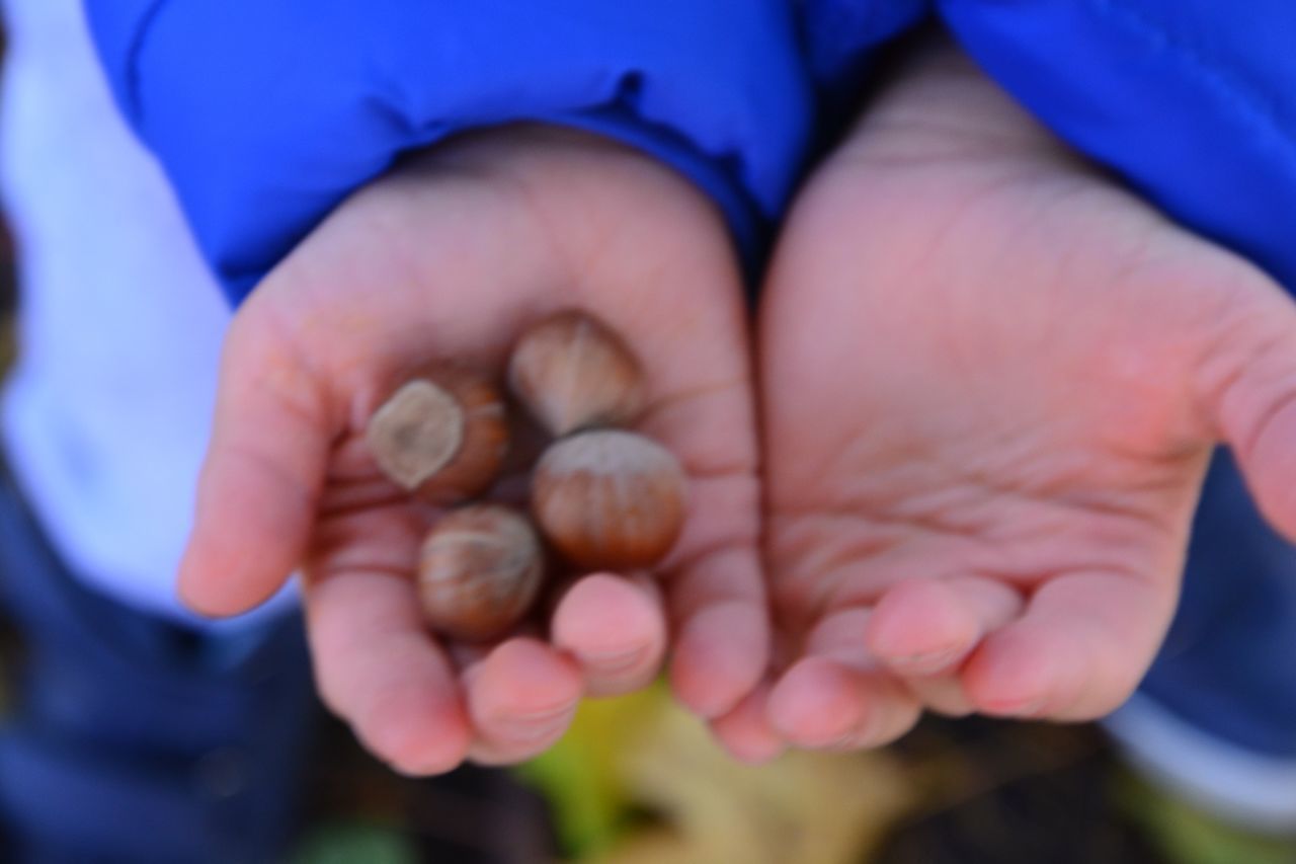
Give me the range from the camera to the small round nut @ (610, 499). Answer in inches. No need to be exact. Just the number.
9
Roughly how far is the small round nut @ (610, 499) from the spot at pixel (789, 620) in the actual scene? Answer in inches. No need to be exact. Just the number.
1
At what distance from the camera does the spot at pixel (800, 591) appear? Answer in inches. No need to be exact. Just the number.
9
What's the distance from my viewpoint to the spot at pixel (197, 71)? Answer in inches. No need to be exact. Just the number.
9
